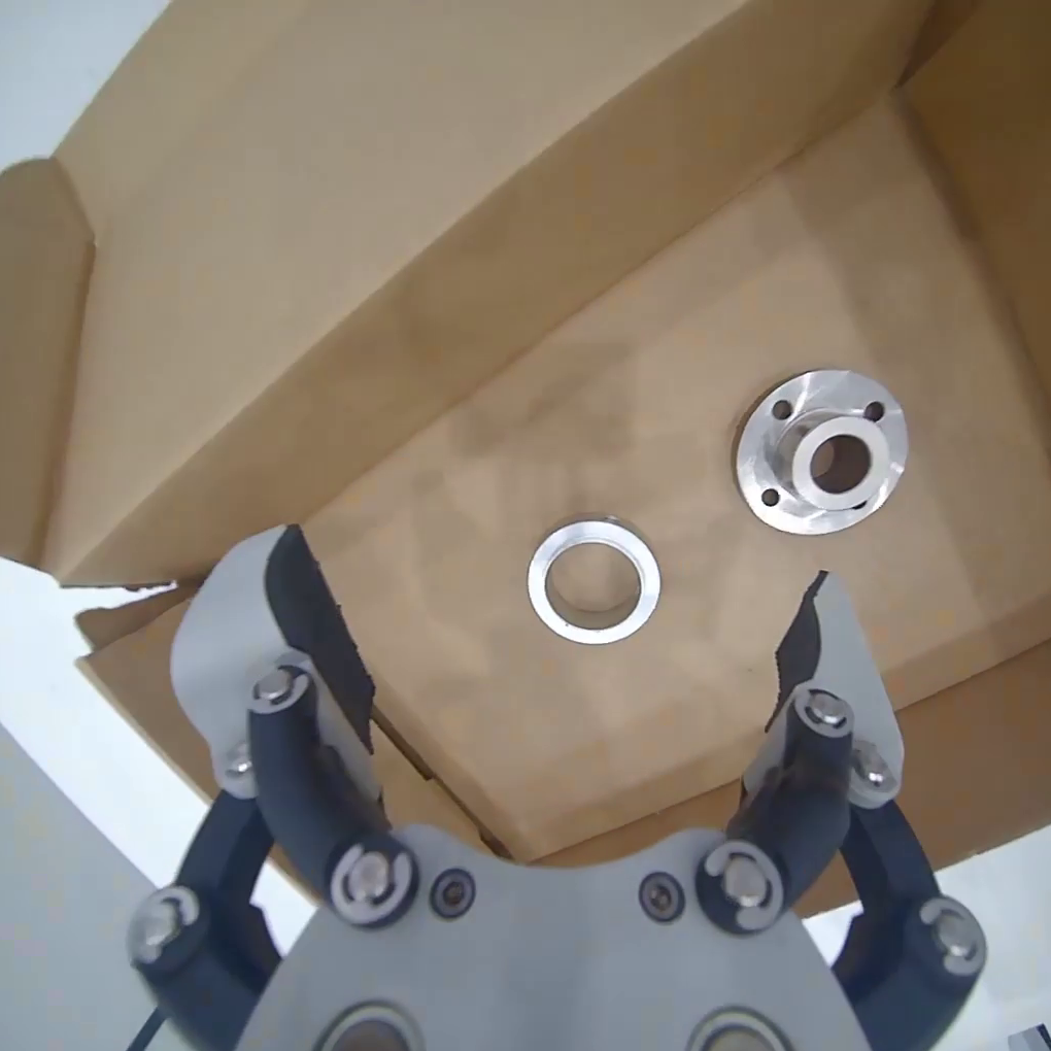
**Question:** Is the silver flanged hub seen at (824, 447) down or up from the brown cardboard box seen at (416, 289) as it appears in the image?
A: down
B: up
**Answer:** A: down

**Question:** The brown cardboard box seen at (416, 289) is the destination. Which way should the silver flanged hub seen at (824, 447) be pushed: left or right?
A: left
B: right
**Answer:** A: left

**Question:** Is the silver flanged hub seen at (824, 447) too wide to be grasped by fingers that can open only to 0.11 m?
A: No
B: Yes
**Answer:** A: No

